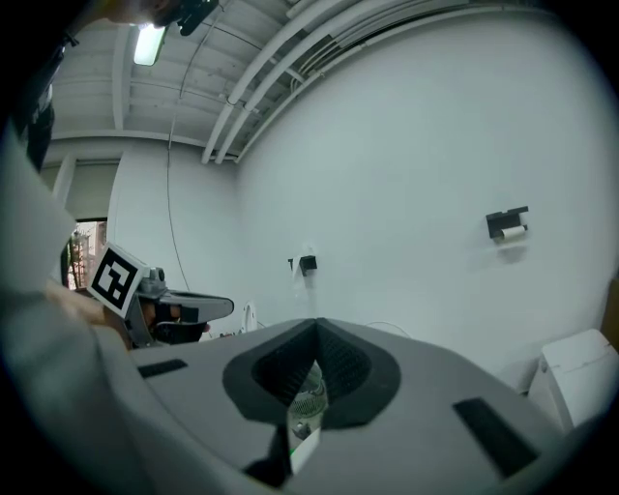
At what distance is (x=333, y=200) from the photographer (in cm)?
88.6

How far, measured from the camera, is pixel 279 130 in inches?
48.01

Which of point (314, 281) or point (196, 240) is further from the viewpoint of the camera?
point (196, 240)

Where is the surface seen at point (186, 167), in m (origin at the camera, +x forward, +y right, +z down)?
(1.401, -1.638, -1.023)

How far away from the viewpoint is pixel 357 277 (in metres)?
0.81

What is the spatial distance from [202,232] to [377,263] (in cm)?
183.2

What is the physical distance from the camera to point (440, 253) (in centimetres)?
53.4

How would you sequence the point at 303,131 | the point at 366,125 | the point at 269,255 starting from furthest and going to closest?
1. the point at 269,255
2. the point at 303,131
3. the point at 366,125

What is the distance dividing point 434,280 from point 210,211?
220.4 centimetres

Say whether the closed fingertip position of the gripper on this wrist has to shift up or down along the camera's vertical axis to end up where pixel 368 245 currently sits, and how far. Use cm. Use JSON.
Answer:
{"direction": "up", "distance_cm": 6.0}

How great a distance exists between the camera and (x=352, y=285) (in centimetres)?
83.7

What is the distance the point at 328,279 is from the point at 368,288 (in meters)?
0.27

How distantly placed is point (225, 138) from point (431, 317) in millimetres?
2373

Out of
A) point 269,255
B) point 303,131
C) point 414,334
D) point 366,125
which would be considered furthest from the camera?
point 269,255

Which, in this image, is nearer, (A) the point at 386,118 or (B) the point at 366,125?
(A) the point at 386,118

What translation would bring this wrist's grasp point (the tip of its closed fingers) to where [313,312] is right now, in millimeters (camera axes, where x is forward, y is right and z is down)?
(945, 18, 453)

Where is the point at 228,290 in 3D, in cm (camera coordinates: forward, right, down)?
(157.1, -100.4, 53.0)

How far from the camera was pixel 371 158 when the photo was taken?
700mm

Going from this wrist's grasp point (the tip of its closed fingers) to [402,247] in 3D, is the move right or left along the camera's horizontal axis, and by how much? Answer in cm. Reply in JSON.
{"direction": "right", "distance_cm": 44.9}

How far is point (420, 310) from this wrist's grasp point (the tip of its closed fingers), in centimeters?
77.5

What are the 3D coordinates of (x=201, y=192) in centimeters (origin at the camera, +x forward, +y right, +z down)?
(152.9, -140.6, -68.1)

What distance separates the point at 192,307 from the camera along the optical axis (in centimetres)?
13.8

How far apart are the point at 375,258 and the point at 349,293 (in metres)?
0.27

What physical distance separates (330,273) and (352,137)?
0.87 meters

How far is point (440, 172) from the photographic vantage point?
49.6 cm

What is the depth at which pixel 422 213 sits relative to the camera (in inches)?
22.66

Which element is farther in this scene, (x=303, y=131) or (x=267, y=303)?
(x=267, y=303)
